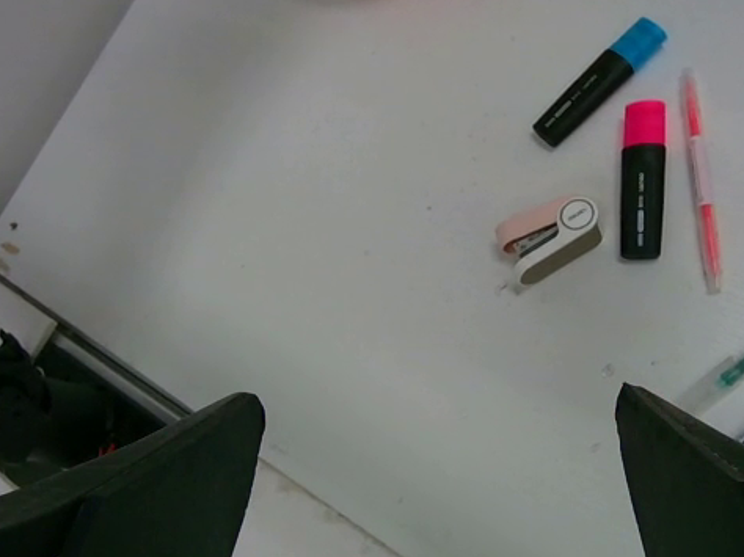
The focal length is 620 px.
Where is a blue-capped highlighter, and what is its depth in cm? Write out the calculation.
Position in the image: (630, 52)
Endpoints: (539, 138), (658, 25)
Size in the image = √((658 − 539)² + (138 − 25)²) = 164 px
True size ≈ 10.8 cm
Distance = focal length × true size ÷ size in the image = 620 × 10.8 ÷ 164 = 40.8 cm
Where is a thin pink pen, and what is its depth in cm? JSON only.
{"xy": [692, 107], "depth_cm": 39.9}
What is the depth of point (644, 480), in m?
0.129
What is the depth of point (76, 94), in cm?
64.8
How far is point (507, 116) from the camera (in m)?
0.451
